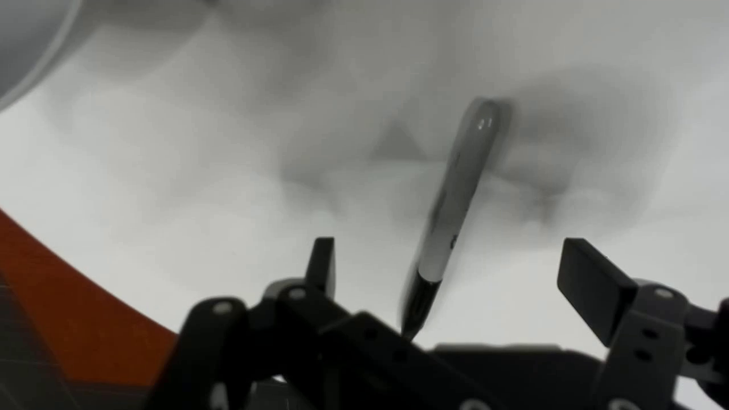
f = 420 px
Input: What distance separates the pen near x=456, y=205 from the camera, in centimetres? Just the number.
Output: 17.3
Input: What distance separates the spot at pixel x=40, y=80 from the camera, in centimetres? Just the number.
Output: 8.3
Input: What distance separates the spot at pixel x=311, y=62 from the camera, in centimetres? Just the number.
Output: 14.8
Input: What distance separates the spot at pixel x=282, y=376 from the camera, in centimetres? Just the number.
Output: 11.7
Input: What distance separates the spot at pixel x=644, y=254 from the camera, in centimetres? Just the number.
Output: 19.1
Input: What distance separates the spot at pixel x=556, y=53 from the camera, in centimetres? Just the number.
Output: 14.1
